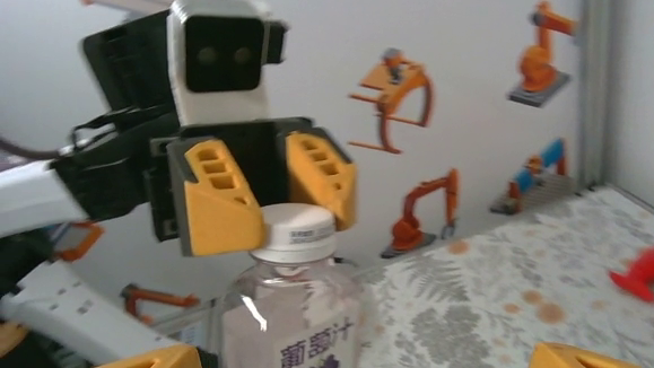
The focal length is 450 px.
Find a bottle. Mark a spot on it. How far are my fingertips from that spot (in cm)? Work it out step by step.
Where the fingertips would meet: at (365, 366), depth ≈ 9.4 cm
Bottle: at (289, 315), depth ≈ 19.7 cm
Ahead = object depth - fingertip depth = 19.7 - 9.4 = 10.3 cm
Right of the fingertips ≈ -3.3 cm
Down from the fingertips ≈ 1.5 cm
Straight-line distance = √(ahead² + right² + down²) = √(10.3² + (-3.3)² + 1.5²) = 10.9 cm
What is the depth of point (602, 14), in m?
0.754
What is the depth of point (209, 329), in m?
0.801
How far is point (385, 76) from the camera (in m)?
0.744
